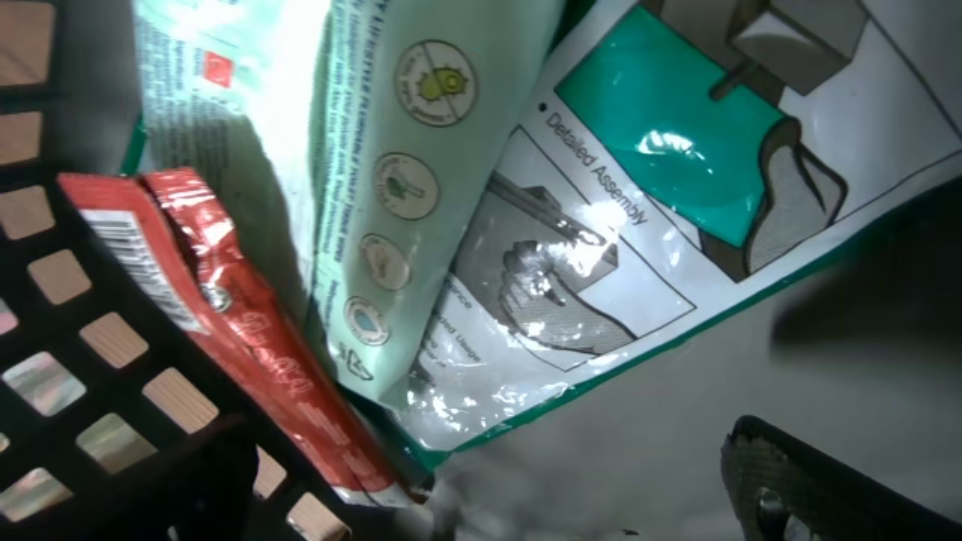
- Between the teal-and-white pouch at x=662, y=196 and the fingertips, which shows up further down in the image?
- the fingertips
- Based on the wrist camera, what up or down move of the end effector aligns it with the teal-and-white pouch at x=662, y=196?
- 0.046 m up
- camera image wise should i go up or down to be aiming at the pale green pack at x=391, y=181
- up
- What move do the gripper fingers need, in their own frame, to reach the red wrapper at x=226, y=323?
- 0.056 m left; 0.014 m up; 0.021 m forward
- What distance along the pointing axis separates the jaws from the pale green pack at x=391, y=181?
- around 0.015 m
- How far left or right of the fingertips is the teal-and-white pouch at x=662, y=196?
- 0.033 m right
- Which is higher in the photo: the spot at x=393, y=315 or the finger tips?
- the spot at x=393, y=315
